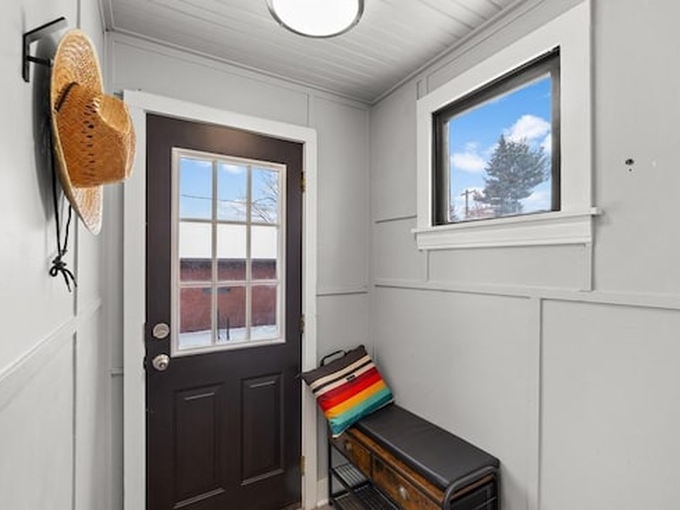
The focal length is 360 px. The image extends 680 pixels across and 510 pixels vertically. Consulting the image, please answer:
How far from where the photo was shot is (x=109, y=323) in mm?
1681

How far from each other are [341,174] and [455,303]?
1094 mm

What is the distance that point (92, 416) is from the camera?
53.3 inches

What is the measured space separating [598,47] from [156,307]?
2123mm

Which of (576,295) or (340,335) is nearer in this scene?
(576,295)

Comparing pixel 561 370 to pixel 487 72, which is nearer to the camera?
pixel 561 370

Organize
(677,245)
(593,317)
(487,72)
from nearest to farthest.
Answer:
(677,245) → (593,317) → (487,72)

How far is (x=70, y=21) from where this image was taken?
962 millimetres

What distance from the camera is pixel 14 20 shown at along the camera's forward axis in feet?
1.96

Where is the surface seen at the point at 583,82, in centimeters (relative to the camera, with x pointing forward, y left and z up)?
(125, -88, 62)

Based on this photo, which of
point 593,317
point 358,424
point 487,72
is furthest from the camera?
point 358,424

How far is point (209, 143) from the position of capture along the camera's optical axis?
188 cm

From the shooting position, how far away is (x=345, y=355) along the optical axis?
222cm

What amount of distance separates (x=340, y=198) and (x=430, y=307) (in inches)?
35.5

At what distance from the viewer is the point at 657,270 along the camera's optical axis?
1.08 m

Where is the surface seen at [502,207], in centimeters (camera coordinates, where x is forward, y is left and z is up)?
(161, -75, 22)

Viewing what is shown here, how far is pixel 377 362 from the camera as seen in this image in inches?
89.9

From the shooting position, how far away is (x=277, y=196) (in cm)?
208

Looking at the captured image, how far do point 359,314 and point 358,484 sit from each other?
1003 mm

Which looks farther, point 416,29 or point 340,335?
point 340,335

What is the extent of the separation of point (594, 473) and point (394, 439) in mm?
812

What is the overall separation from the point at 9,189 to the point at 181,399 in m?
1.51

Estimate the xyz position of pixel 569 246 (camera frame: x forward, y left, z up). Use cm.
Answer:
(130, -85, 3)
